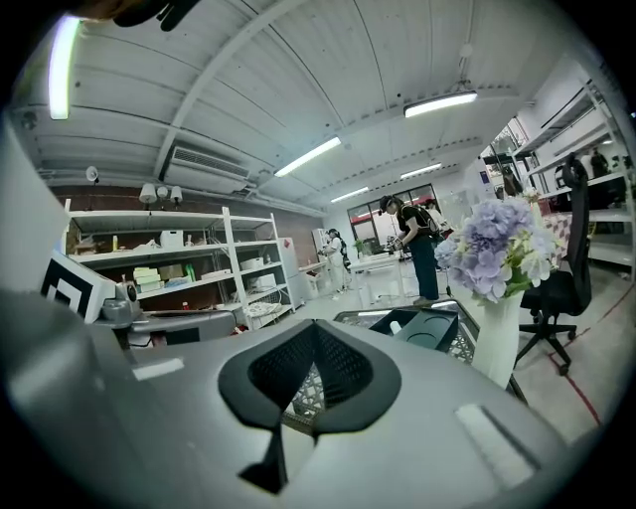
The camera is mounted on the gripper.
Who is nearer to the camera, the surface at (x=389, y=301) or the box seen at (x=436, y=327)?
That would be the box seen at (x=436, y=327).
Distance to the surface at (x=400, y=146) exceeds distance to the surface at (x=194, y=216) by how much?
1.25 m more distance.
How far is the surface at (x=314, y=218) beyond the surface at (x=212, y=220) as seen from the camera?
Depth difference is 3.99 m.
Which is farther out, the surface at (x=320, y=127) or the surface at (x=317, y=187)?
The farther one is the surface at (x=317, y=187).
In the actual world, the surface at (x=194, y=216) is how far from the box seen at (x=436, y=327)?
I get 2.42 m.
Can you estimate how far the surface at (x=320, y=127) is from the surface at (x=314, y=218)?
approx 3.98 m
